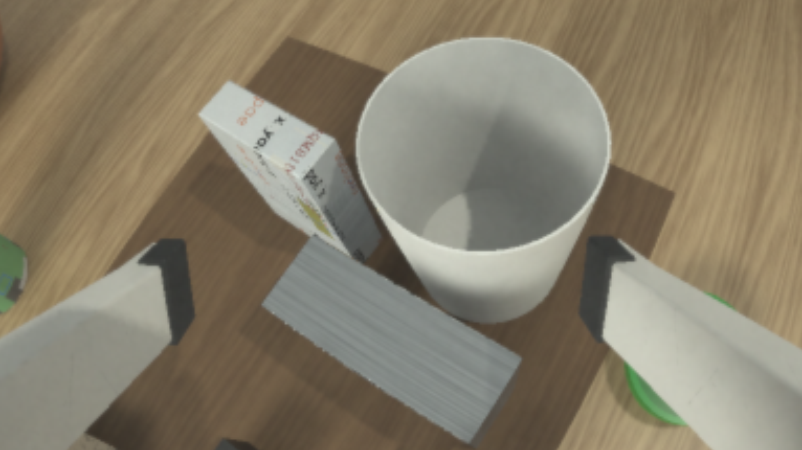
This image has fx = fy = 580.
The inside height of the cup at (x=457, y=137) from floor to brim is 108 millimeters.
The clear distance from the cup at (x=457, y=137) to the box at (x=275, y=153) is 13 millimeters.
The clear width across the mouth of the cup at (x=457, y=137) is 83 millimeters.
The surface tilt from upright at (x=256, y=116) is 90°.
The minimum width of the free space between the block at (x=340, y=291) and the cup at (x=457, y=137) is 11 millimeters.
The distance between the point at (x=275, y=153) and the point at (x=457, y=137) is 87 millimeters.
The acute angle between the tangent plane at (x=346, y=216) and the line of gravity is 0°.
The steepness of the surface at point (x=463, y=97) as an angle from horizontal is 87°.
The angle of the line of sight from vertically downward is 26°.
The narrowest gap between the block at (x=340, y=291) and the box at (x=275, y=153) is 13 millimeters.
